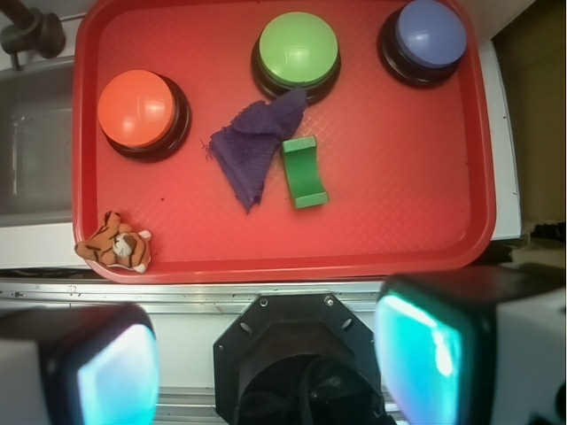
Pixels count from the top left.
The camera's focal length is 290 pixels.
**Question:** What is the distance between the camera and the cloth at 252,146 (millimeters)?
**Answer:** The camera is 267 millimeters from the cloth at 252,146.

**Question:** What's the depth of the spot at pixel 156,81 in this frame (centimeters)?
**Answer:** Approximately 25.0 centimeters.

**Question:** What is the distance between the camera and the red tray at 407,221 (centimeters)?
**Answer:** Around 28.4 centimeters.

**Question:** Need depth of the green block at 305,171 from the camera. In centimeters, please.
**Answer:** About 27.2 centimeters.

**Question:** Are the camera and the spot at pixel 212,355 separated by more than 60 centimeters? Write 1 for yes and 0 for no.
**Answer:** 0

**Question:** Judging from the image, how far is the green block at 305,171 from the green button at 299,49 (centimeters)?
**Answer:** The distance is about 10.7 centimeters.

